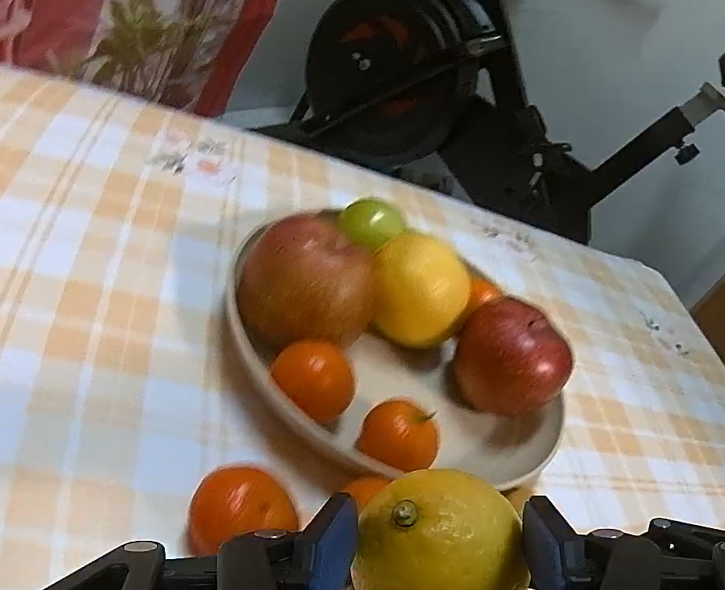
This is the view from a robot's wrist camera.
[INFO] range to pixel (532, 4): 1383 mm
[INFO] camera range to the round yellow lemon seen at (441, 557): 135 mm
[INFO] nearest to cam (the round beige plate seen at (532, 446)|pixel (654, 350)): the round beige plate seen at (532, 446)
[INFO] the round beige plate seen at (532, 446) to the round yellow lemon seen at (441, 557) dist: 176 mm
[INFO] closest between pixel (45, 266) and pixel (373, 480): pixel (373, 480)
